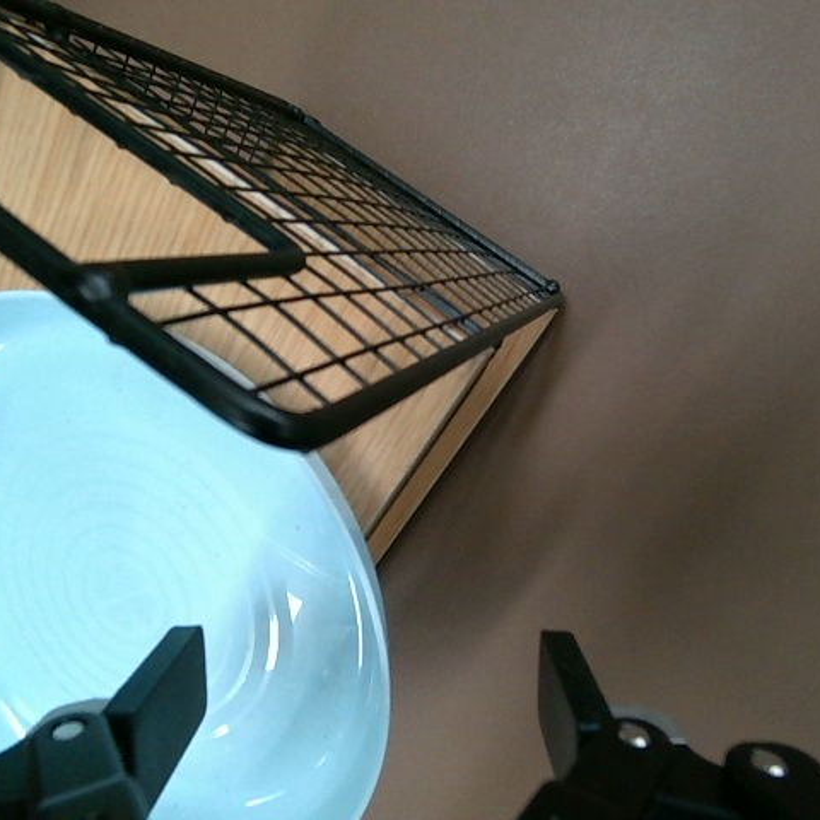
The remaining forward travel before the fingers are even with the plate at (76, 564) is 4.1cm.
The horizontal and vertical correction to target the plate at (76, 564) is 9.5cm left and 0.8cm up.
